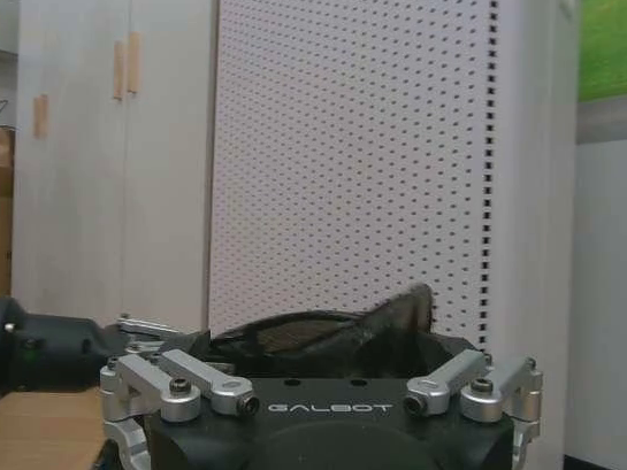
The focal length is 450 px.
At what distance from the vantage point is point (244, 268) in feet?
2.58

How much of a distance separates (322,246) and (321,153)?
0.453ft

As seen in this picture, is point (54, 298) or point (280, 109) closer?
point (280, 109)

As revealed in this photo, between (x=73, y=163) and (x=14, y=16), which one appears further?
(x=14, y=16)

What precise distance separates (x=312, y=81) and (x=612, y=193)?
24.65 inches

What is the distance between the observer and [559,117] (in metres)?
0.62

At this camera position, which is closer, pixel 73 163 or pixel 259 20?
pixel 259 20

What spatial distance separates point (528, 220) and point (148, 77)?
0.97 m

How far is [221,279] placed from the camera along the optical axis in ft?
2.73

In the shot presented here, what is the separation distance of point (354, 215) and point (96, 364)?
41.3 centimetres

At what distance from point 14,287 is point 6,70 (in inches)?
53.32

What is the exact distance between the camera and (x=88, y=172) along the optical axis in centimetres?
139.2

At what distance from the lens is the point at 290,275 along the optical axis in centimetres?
70.9

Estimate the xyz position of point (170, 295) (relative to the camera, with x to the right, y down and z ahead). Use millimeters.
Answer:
(-331, 142, 1026)

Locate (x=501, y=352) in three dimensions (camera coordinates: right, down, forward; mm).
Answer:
(208, 131, 509)

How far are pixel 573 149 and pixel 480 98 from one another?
0.27 meters

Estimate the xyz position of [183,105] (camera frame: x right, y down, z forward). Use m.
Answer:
(-0.294, -0.293, 1.000)

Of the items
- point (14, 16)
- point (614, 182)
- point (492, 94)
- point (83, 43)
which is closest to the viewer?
point (492, 94)

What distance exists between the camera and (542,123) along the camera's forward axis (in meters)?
0.56

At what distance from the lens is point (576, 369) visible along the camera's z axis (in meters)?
0.92

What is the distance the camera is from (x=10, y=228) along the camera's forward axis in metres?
2.08

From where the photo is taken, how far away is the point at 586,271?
2.986 feet

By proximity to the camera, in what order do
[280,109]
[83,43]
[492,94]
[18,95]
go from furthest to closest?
[18,95]
[83,43]
[280,109]
[492,94]
